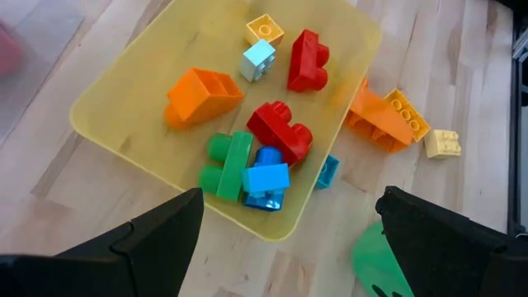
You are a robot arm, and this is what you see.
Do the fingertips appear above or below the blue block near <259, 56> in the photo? below
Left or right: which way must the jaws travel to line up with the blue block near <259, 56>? left
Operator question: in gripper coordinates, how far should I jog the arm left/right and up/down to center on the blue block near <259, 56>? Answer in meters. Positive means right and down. -0.018, -0.053
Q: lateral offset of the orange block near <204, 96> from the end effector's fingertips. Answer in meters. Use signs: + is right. -0.063
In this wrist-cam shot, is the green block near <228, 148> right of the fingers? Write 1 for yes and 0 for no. 0
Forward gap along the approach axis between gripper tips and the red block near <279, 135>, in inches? 5.8
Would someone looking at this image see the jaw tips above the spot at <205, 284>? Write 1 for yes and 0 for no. 1
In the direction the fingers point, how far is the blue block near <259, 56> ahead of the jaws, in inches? 7.7
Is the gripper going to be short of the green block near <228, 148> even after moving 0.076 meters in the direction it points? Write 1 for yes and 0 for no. 1
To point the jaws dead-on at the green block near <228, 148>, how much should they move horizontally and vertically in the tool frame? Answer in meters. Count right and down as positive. -0.046, 0.026
